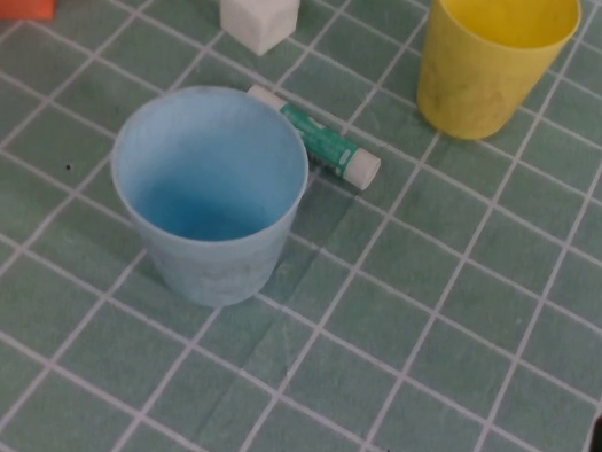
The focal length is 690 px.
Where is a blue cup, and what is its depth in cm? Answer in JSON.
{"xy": [213, 196], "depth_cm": 35.7}
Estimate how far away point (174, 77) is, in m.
0.41
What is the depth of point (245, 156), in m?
0.33
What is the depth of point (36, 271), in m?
0.34
